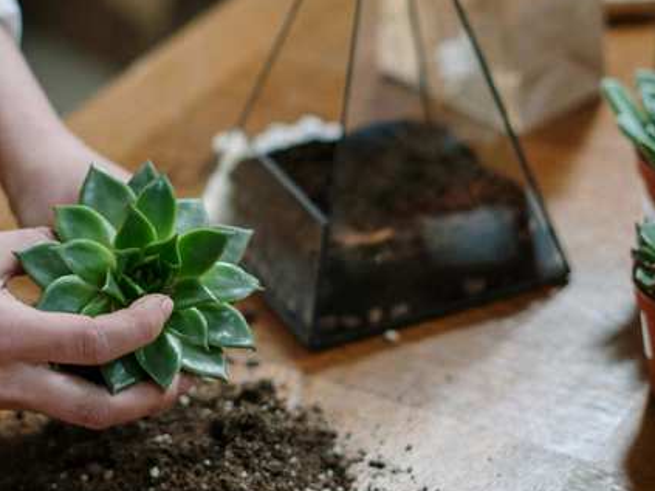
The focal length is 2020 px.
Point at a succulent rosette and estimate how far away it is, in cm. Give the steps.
Pixel: (141, 265)
Opposite edges: (58, 206), (253, 346)
Span in the image = sqrt((253 - 58)^2 + (346 - 206)^2) = 240 px
Real span: about 10.1 cm
Depth = focal length * real span / span in the image = 2020 * 10.1 / 240 = 85.0 cm
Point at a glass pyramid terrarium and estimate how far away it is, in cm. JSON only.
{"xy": [378, 135], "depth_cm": 100.4}
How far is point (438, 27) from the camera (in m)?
1.069
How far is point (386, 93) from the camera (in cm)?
104.3
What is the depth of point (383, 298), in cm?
97.1
